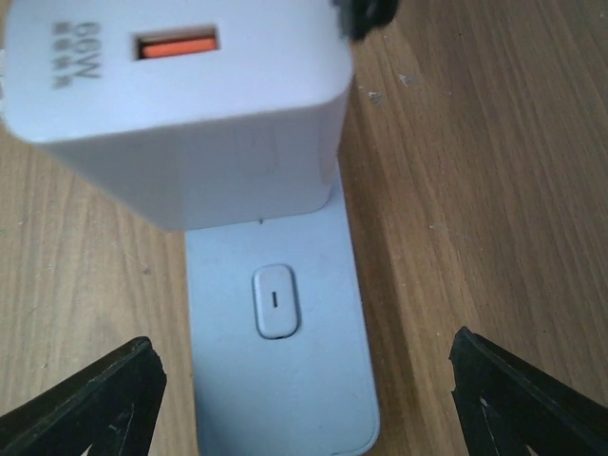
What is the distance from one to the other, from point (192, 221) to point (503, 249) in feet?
0.338

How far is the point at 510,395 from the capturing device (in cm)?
6.8

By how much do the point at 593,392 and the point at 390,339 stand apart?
6.5 centimetres

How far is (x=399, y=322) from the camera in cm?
12.0

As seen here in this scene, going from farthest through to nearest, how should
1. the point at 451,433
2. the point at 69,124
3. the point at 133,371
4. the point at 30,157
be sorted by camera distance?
the point at 30,157 > the point at 451,433 > the point at 133,371 > the point at 69,124

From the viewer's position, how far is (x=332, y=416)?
0.087m

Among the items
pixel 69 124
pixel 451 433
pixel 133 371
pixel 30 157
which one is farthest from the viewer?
pixel 30 157

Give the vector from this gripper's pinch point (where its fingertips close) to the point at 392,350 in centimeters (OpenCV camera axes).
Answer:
(2.7, 0.5, 2.2)

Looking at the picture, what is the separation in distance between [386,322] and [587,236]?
0.079m

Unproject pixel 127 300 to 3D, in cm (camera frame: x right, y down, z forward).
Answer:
(-5.8, 2.3, 12.0)

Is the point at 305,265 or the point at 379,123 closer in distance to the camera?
the point at 305,265

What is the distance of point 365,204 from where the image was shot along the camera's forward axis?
130mm

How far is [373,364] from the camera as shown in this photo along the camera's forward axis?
0.116 meters

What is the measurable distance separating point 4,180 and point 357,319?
13.1cm

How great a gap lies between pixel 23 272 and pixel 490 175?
0.540ft

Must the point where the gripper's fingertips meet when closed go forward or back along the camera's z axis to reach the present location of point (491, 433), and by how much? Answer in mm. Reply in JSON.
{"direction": "back", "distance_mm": 17}

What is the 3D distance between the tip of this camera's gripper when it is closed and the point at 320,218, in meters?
0.036

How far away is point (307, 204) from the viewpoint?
93 mm

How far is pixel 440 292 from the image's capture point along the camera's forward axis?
0.123 m

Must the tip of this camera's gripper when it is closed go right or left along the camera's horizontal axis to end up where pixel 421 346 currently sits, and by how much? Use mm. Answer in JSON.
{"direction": "right", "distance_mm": 36}

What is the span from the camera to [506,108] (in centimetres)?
14.2

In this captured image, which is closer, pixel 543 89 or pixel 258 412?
pixel 258 412

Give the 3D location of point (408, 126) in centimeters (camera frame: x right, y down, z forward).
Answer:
(3.9, -3.8, 13.9)

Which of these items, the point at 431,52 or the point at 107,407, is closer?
the point at 107,407

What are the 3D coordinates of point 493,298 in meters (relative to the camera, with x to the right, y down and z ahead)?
(0.062, 0.023, 0.123)

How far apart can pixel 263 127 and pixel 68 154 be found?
0.094 feet

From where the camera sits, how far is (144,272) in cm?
12.2
